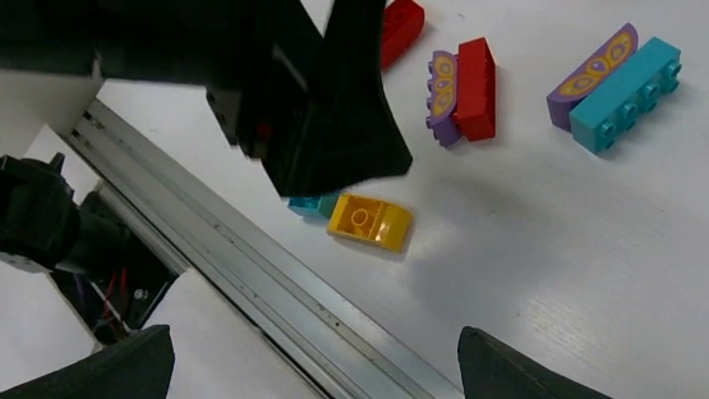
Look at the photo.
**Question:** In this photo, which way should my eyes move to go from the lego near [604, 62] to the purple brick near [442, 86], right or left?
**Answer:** left

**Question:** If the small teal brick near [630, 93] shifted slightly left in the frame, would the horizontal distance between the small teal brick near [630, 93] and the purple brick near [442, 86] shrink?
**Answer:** yes

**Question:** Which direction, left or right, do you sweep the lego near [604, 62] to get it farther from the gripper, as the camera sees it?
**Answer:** right

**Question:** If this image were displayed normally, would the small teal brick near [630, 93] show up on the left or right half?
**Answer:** right

